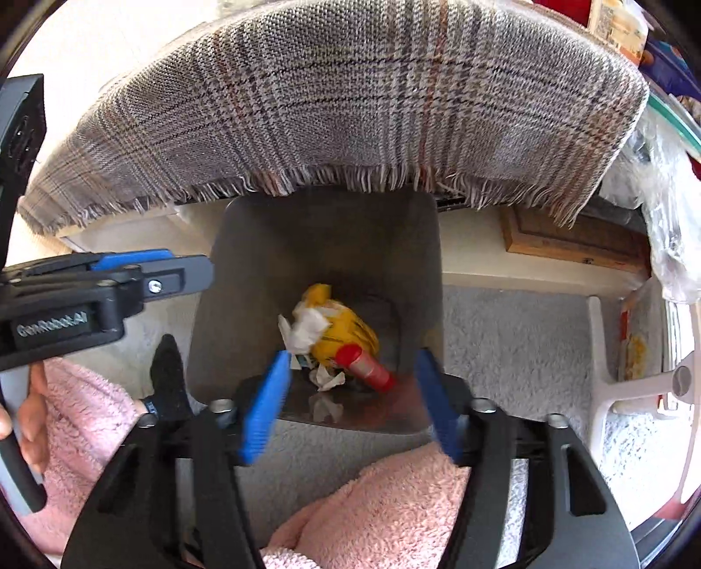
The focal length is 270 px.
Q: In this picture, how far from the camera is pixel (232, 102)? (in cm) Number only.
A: 13.0
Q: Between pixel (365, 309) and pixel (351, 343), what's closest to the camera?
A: pixel (351, 343)
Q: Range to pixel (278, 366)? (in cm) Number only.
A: 10.3
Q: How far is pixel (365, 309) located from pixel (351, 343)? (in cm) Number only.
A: 7.8
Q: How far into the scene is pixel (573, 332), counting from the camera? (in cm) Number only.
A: 34.3
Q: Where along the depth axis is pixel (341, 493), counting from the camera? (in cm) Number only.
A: 25.0
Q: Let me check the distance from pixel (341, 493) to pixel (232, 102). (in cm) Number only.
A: 38.5
